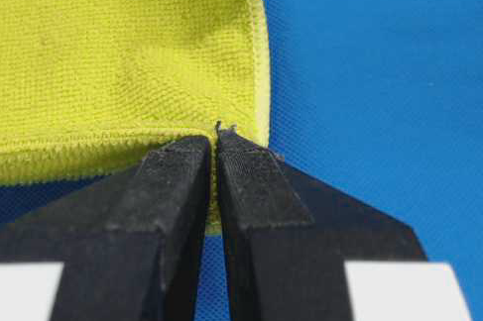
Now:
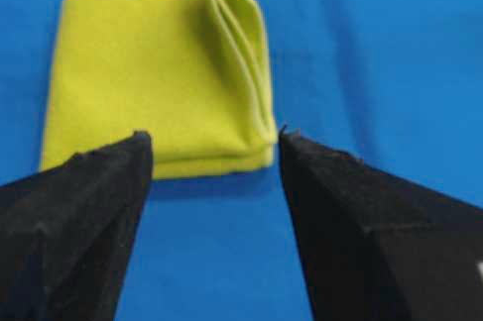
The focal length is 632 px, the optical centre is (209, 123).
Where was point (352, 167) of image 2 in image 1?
on the gripper
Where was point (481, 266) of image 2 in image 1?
on the gripper
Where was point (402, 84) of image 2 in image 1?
[338, 129]
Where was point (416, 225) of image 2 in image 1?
on the gripper
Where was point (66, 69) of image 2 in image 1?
out of view
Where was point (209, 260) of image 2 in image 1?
out of view
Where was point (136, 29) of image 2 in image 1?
out of view
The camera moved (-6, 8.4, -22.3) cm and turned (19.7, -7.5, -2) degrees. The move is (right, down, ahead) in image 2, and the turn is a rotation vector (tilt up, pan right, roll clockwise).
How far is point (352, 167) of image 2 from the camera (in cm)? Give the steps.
Same point in image 1: it moves with the camera, so can't triangulate
Depth ≈ 11.8 cm
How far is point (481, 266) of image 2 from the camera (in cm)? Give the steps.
Same point in image 1: it moves with the camera, so can't triangulate
Depth ≈ 7.4 cm
